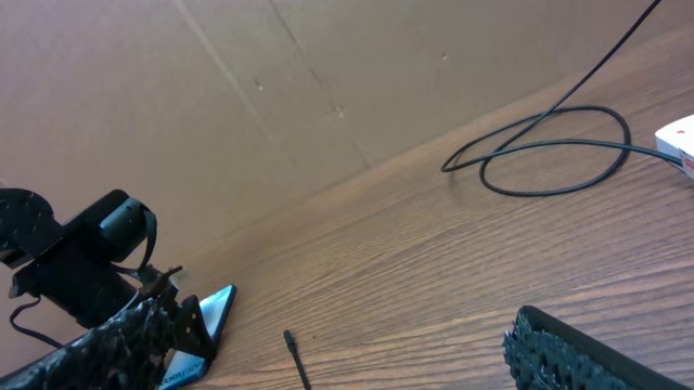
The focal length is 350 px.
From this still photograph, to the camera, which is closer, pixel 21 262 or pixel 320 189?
pixel 21 262

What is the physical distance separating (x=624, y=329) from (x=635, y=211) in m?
0.110

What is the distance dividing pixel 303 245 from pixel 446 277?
267mm

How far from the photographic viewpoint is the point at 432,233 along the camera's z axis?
1.317 ft

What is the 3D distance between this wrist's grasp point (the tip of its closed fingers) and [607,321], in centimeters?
22.6

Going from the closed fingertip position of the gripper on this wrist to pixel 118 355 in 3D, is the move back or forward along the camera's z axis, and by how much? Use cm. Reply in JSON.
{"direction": "back", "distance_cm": 2.1}

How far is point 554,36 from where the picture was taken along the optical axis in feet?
1.640

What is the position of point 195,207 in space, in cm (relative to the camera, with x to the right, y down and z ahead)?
(-32.5, 3.1, 77.3)

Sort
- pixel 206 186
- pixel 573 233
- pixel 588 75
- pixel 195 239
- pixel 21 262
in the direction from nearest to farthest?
1. pixel 573 233
2. pixel 21 262
3. pixel 588 75
4. pixel 206 186
5. pixel 195 239

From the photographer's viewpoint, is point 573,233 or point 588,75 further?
point 588,75

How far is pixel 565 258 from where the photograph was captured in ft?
0.924

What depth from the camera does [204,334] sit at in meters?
0.433

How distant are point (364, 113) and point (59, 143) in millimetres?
668

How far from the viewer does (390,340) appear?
314mm

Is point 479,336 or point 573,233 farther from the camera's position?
point 573,233

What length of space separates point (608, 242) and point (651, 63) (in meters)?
0.305

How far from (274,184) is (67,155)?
1.560 ft

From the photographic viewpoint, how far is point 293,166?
0.680 m

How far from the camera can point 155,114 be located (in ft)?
2.219

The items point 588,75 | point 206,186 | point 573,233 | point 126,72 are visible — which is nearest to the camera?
point 573,233

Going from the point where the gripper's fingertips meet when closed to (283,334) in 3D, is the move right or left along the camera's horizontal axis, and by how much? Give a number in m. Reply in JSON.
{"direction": "left", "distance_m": 0.068}

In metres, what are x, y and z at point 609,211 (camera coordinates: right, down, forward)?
(0.225, 0.016, 0.293)

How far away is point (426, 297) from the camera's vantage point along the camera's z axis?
1.086 ft

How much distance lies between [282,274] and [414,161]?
27.1 centimetres

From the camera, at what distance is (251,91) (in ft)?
2.038

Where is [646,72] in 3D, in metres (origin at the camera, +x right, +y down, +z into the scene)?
(0.366, -0.147, 0.420)

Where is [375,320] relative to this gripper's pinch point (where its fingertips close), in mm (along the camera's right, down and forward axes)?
(32, 89, 248)
